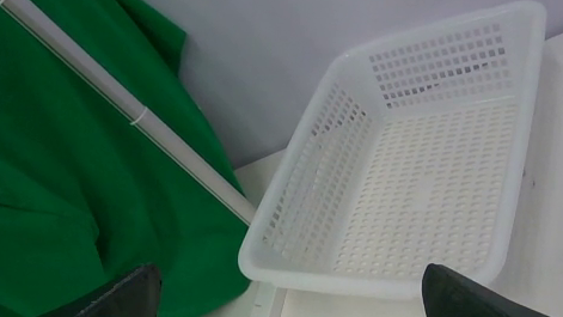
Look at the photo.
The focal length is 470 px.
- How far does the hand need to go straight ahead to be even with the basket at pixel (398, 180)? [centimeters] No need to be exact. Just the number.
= 32
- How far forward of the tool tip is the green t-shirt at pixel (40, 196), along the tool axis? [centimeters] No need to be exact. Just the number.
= 19
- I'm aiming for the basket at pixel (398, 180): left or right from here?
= right
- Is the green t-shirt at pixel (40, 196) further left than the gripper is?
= yes
